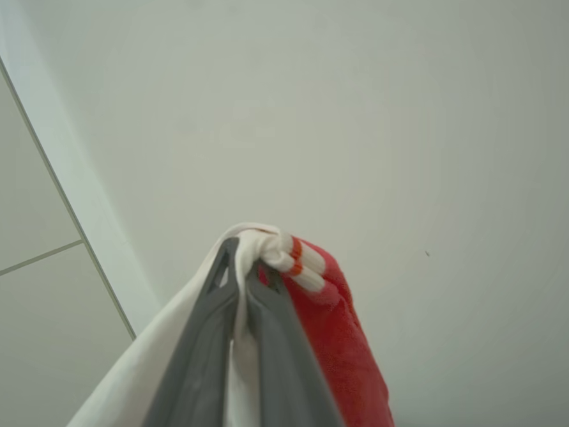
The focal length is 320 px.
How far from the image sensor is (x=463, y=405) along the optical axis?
506 mm

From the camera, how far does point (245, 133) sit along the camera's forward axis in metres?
0.518

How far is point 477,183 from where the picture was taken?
423 millimetres

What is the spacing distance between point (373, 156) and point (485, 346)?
1.064ft

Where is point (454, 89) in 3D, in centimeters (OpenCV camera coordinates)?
(20.7, -15.1, 41.1)

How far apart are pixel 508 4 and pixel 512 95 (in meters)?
0.095

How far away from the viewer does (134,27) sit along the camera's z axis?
54.0cm

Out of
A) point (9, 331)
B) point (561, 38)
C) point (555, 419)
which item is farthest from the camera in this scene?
point (9, 331)

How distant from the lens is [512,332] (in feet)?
1.437

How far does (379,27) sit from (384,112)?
0.332 ft

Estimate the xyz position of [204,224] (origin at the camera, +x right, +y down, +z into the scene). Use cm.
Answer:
(-15.7, 2.1, 60.4)

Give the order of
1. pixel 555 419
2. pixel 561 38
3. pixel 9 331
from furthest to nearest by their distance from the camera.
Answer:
pixel 9 331, pixel 555 419, pixel 561 38

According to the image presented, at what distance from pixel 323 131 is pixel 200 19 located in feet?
0.854

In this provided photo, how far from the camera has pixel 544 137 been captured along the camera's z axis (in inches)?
14.68

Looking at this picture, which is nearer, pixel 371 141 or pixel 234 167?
pixel 371 141

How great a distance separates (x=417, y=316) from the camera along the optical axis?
51.7 centimetres

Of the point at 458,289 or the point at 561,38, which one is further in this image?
the point at 458,289

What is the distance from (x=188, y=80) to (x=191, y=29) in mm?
75

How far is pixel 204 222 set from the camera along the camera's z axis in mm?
605

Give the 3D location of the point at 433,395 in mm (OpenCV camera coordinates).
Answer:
(259, 316, 534)

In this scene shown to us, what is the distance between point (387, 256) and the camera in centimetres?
51.9

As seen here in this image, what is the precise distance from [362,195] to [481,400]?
376 mm
